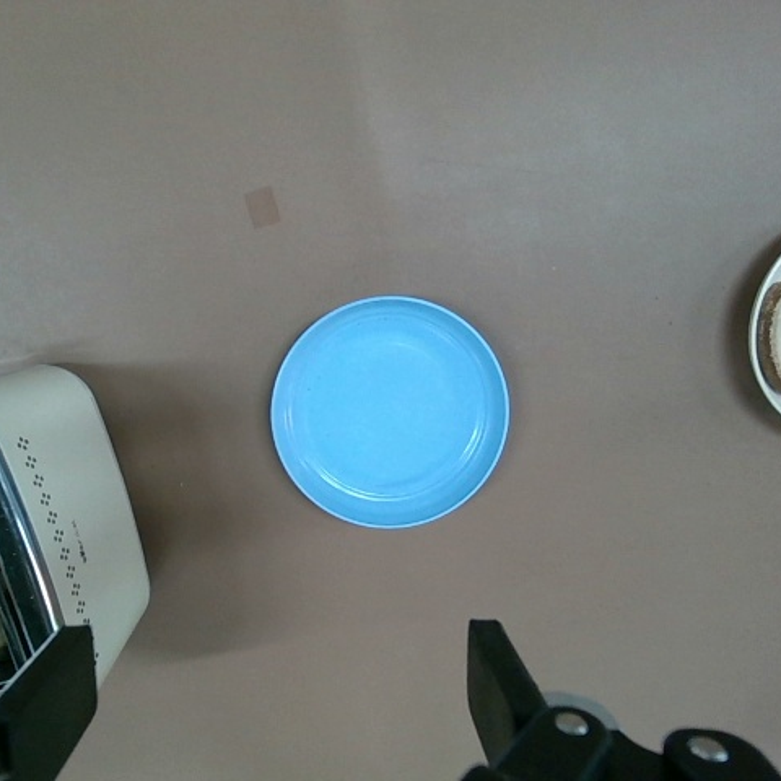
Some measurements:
vertical aim offset for the toaster, gripper frame (centimetres; count up as positive) = +1.0
the blue plate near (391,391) depth (from camera) (centimetres) = 54.2
offset from gripper axis to the blue plate (centimetres; count right and up as positive) = +6.6, +3.4
sideways move to the toaster (centimetres; positive means right) = -18.7
